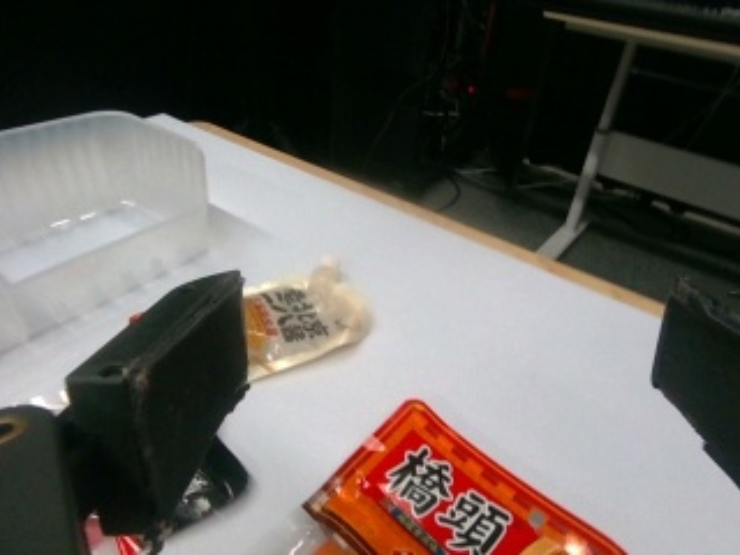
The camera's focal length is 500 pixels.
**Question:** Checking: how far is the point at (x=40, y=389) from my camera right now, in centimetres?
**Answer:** 32.5 centimetres.

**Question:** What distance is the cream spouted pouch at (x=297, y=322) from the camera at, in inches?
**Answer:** It's about 14.5 inches away.

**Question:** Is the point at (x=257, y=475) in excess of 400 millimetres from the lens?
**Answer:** Nope.

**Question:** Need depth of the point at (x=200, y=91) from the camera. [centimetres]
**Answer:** It's 151.2 centimetres away.

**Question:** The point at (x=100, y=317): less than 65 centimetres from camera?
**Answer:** Yep.

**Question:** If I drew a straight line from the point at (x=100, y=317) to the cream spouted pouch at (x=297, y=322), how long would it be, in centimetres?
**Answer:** roughly 14.6 centimetres

